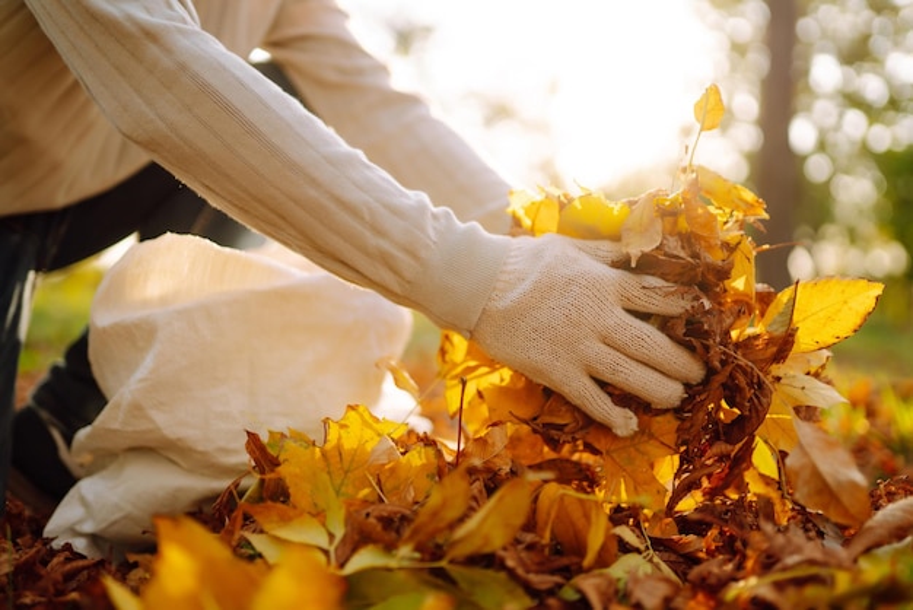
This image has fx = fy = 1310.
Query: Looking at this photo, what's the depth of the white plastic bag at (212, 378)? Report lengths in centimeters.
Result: About 119.7 centimeters
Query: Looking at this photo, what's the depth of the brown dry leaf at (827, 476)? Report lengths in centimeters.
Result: About 89.2 centimeters
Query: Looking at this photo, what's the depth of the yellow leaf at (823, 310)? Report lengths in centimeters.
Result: About 103.8 centimeters
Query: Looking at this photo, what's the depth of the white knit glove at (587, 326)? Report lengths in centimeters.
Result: About 102.4 centimeters
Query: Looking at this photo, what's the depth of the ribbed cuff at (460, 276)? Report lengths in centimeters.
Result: About 104.2 centimeters
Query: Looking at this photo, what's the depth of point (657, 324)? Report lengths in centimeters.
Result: About 104.7 centimeters
